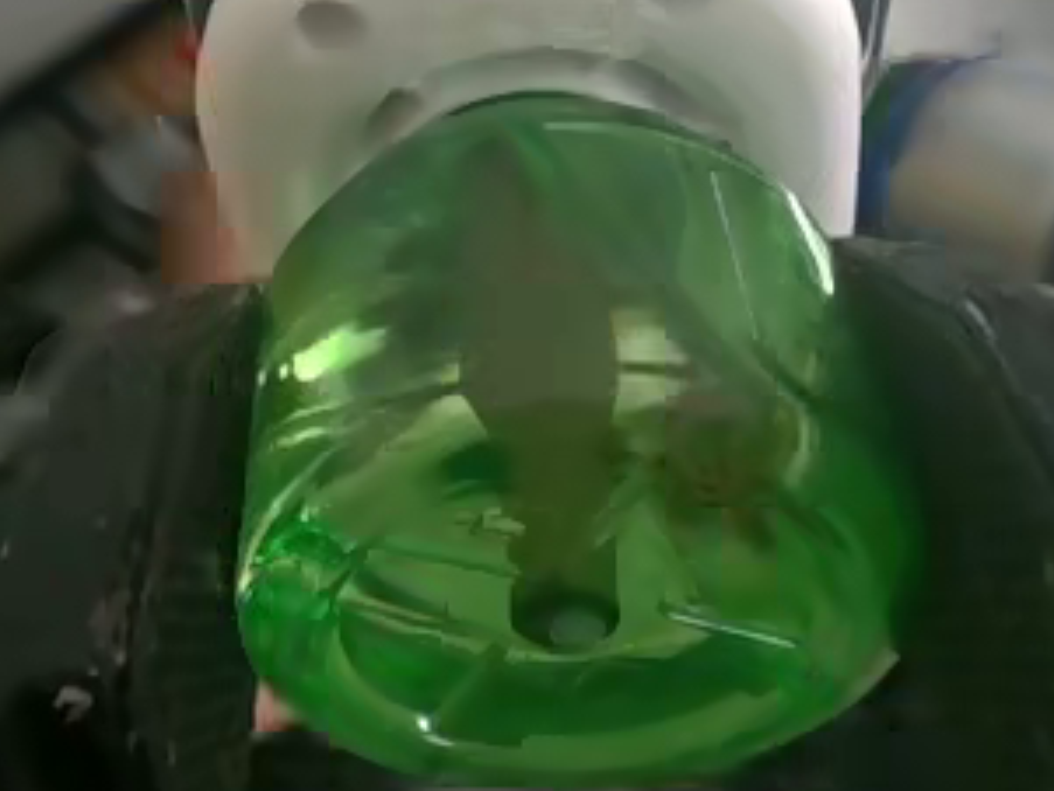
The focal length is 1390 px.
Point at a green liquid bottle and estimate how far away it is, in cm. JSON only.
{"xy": [586, 516], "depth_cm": 8.2}
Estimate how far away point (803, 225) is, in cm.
9.3
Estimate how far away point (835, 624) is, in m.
0.085
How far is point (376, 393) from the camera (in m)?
0.082
